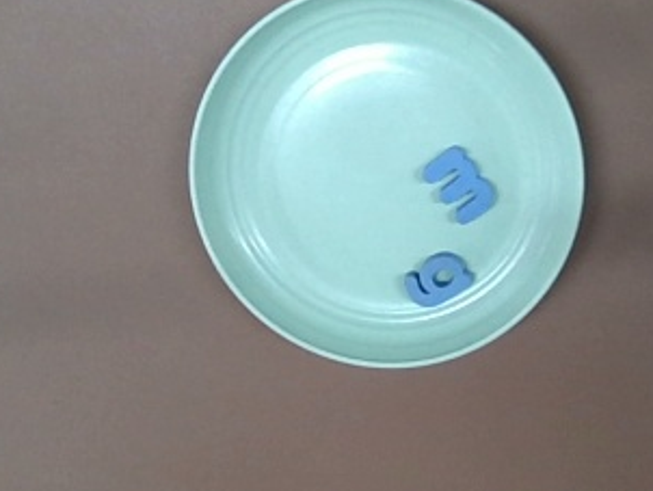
| the green plate at column 321, row 161 to pixel column 297, row 59 dist | 5.4 centimeters. |
| lens-to-green plate at column 321, row 161 distance | 44.5 centimeters. |
| pixel column 314, row 57 depth (from camera) | 42.7 centimeters. |
| viewer distance to pixel column 383, row 221 | 44.9 centimeters. |
| distance camera to pixel column 362, row 461 | 50.0 centimeters. |
| true distance pixel column 595, row 336 to pixel column 487, row 174 | 11.0 centimeters. |
| pixel column 297, row 59 depth from viewpoint | 42.8 centimeters. |
| pixel column 595, row 336 distance from viewpoint | 45.0 centimeters. |
